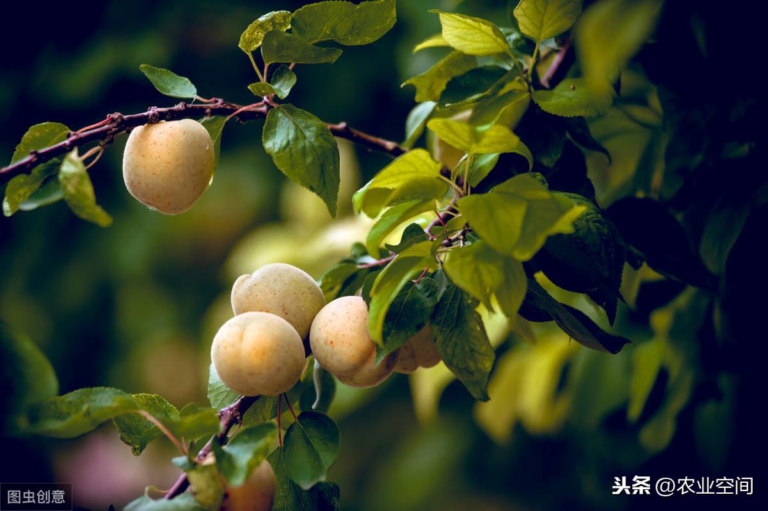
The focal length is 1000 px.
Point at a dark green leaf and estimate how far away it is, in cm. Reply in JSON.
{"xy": [462, 340], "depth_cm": 46.8}
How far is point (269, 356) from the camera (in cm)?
45.2
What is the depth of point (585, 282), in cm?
46.5
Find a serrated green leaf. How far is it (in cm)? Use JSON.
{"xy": [518, 215], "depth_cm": 41.7}
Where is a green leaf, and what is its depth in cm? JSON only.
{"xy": [587, 257], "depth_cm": 46.3}
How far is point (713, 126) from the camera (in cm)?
54.4
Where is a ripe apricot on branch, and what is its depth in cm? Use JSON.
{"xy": [168, 164], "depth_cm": 46.7}
